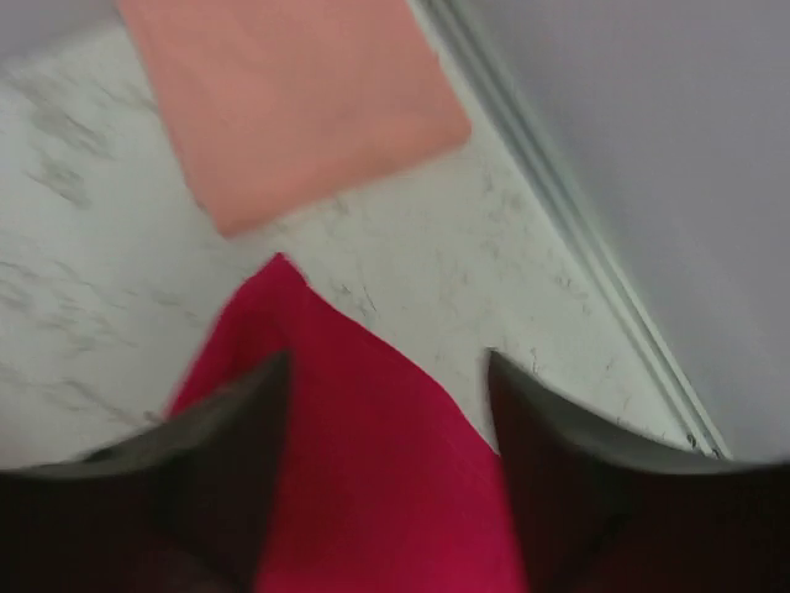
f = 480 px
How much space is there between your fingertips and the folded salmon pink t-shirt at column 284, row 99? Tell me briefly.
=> Around 340 millimetres, I'd say.
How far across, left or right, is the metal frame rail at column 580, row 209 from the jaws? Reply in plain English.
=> For the metal frame rail at column 580, row 209: 195 millimetres right.
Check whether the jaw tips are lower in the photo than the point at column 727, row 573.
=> No.
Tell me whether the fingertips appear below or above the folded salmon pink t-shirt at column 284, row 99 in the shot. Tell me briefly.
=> In the shot, the fingertips are below the folded salmon pink t-shirt at column 284, row 99.
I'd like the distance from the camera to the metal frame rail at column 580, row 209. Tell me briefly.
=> Around 488 millimetres.
